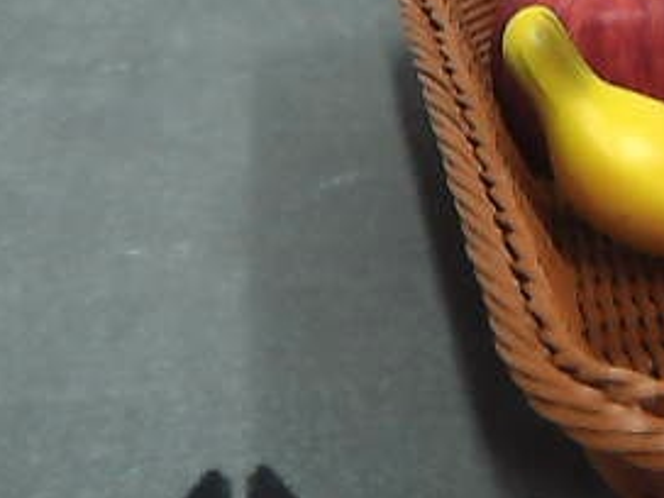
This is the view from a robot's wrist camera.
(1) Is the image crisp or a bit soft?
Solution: It's a bit soft, with fine detail slightly blurred.
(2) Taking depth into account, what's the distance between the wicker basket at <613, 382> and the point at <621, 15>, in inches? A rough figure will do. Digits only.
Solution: 6
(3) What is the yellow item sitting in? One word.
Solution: Basket
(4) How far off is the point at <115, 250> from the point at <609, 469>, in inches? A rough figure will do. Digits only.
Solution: 7
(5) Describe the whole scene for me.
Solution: A brown woven basket sits on a plain grey surface, cut off by the right edge of the frame. Inside it are a yellow banana-like item and something red, only partly in view. Two dark gripper tips poke in at the bottom edge, and the rest of the surface is empty.
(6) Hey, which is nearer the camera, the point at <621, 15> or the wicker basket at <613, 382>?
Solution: wicker basket
